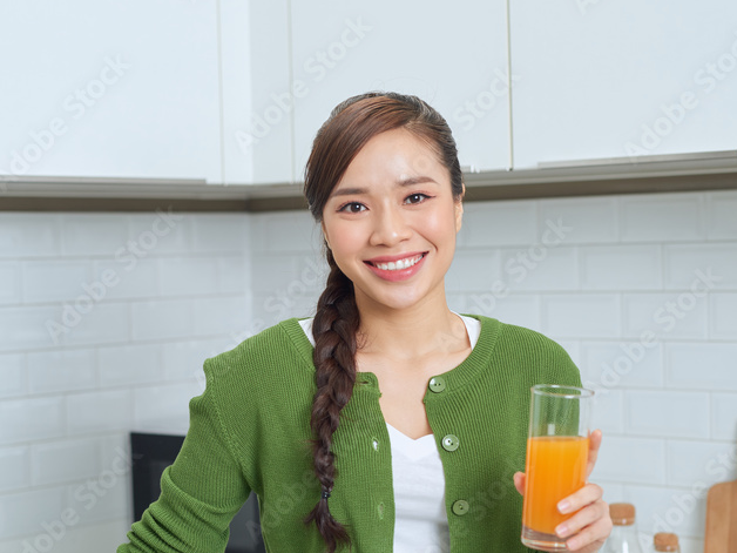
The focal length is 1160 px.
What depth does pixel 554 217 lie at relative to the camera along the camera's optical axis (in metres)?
2.32

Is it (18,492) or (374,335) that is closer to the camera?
(374,335)

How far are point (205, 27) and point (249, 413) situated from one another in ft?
3.38

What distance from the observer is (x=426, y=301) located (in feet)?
4.73

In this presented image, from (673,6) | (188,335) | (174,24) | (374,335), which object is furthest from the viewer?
(188,335)

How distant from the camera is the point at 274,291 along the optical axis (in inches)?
109

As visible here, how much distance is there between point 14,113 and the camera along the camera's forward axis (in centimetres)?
188

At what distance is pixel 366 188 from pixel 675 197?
3.25 ft

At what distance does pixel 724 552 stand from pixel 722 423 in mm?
233

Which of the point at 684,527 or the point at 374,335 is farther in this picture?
the point at 684,527

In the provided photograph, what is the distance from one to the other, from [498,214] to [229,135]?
0.57 m

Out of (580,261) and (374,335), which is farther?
(580,261)

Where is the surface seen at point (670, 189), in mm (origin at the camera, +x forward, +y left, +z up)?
(2169, -562, 161)

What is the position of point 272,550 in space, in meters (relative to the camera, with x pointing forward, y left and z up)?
(1.44, 0.12, -0.34)

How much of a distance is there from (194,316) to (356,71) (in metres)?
0.83

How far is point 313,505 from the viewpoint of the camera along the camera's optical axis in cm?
139

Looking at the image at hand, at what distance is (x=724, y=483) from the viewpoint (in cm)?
210

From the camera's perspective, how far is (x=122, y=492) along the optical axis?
8.20 ft

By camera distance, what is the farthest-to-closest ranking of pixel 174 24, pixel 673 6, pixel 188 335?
pixel 188 335 > pixel 174 24 > pixel 673 6

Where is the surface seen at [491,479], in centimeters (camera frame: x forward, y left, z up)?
(138, -15, -24)

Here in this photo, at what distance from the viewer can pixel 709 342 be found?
2.13 m

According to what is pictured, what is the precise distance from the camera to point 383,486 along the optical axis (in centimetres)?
137

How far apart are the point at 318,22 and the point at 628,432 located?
38.4 inches
